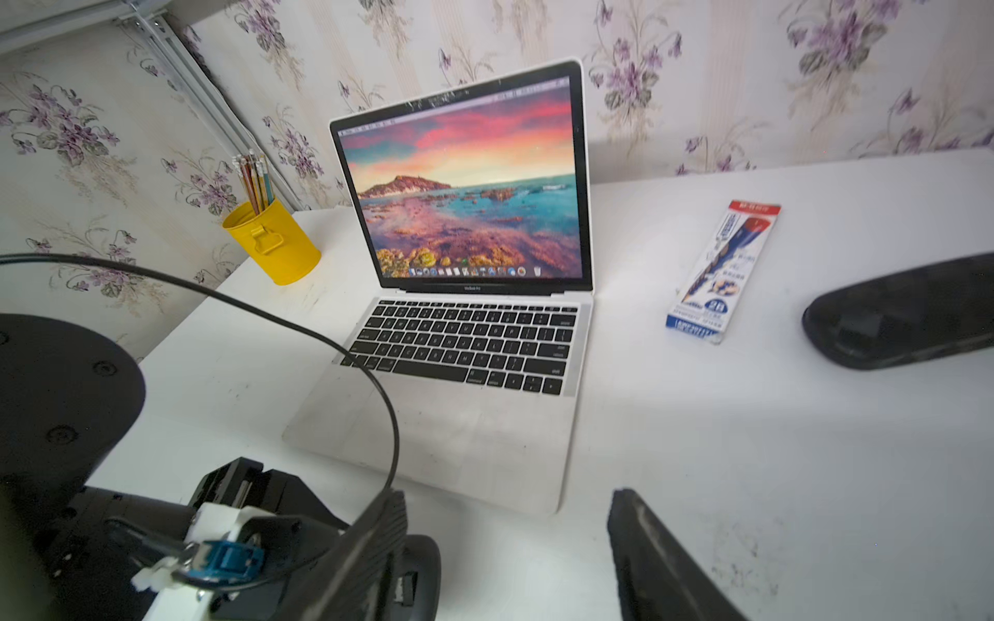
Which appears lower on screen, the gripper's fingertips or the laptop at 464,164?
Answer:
The gripper's fingertips are lower in the shot.
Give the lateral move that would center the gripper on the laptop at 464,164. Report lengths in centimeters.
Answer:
Approximately 4cm to the left.
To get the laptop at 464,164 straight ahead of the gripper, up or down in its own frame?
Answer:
The gripper should go up.
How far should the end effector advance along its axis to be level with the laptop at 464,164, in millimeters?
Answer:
327mm ahead.
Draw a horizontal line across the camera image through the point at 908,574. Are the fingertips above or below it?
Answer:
The fingertips appear above the point at 908,574 in the camera image.
